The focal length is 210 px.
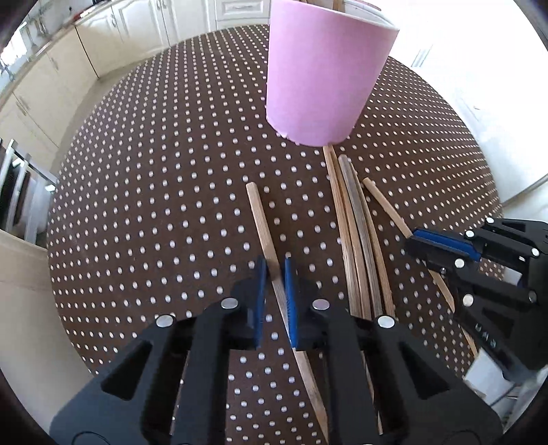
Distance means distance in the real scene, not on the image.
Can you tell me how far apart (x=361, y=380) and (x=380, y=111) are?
231 mm

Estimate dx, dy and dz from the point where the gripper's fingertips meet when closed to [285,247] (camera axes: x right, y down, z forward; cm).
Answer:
(0.6, -1.3, 0.2)

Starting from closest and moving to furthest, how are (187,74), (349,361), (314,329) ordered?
(349,361) < (314,329) < (187,74)

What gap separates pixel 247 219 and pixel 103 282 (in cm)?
12.1

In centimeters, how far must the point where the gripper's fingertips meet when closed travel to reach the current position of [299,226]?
3.1

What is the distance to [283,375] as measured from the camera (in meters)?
0.10

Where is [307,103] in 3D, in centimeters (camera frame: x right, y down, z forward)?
(2.0, -7.0, 12.3)

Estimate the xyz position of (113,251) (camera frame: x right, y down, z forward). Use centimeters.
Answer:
(-11.9, 2.9, 12.0)

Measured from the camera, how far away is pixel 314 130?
5.73 inches

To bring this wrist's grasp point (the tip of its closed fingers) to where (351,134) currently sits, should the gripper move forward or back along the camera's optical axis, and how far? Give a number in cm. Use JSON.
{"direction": "forward", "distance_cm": 4.1}

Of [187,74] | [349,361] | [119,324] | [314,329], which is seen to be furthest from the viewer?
[187,74]

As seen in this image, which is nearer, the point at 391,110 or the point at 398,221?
the point at 398,221

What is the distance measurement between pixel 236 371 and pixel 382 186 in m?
0.17

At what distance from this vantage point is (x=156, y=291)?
115 mm

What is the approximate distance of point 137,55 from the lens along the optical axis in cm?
110.7

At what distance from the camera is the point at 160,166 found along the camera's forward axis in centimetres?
14.6

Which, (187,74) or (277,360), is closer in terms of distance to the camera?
(277,360)

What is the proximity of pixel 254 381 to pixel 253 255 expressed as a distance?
0.274ft

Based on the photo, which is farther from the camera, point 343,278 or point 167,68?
point 167,68

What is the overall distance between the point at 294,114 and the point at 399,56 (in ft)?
1.52

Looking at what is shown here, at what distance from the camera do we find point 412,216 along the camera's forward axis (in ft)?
0.49

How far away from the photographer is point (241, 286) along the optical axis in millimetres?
91

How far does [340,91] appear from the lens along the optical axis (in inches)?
4.33

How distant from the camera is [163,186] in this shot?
5.59 inches

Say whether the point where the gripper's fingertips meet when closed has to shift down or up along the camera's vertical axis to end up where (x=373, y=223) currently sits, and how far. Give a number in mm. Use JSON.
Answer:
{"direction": "up", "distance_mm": 27}

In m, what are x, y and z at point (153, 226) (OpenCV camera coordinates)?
(-0.085, 0.010, 0.130)

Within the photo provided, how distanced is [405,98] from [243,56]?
21.0 centimetres
